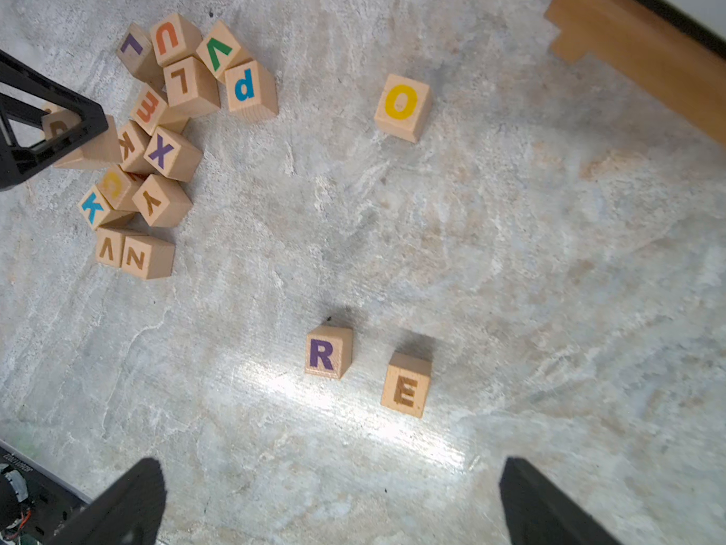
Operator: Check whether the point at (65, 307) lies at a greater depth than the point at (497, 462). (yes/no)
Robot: yes
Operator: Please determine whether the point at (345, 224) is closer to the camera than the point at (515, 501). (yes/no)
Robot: no
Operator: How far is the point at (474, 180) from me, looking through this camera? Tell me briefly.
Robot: Depth: 10.2 in.
